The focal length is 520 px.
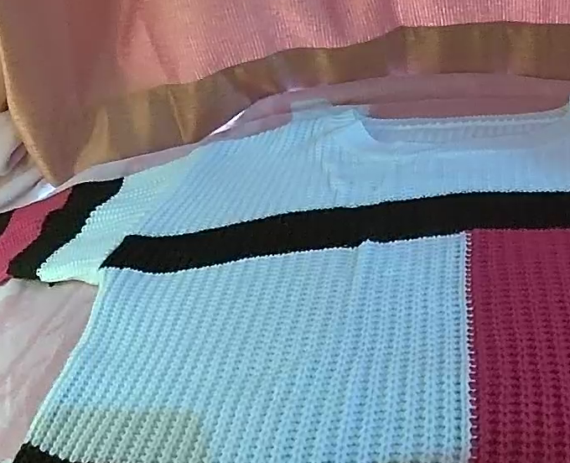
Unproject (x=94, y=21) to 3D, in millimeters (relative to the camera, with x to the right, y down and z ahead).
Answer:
(-189, -211, 455)

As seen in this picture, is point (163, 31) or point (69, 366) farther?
point (163, 31)

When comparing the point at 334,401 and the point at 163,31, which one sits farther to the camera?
the point at 163,31

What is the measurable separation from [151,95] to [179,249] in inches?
8.95

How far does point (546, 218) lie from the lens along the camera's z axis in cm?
27.0

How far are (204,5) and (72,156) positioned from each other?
204 mm

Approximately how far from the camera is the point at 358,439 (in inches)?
7.14

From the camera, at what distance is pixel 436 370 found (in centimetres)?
19.8

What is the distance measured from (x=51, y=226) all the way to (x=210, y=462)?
0.32m

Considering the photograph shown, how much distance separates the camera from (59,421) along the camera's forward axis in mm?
230

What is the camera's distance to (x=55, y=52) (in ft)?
1.47

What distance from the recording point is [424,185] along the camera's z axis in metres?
0.33

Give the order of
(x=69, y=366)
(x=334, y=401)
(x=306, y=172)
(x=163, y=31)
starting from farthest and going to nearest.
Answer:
1. (x=163, y=31)
2. (x=306, y=172)
3. (x=69, y=366)
4. (x=334, y=401)

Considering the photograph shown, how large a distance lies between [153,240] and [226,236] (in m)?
0.06

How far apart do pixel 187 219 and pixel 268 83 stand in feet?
0.64

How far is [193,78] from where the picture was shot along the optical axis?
1.586ft

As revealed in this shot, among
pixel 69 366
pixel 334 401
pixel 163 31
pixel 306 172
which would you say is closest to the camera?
pixel 334 401

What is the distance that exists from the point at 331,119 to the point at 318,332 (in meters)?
0.26

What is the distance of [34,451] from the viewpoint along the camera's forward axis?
218mm

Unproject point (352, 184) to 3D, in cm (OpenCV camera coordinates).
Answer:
(4.5, -3.2, 35.4)

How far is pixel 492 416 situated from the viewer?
0.561 ft

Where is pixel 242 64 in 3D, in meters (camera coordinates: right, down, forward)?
(-0.044, -0.160, 0.475)

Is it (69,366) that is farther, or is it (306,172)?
(306,172)
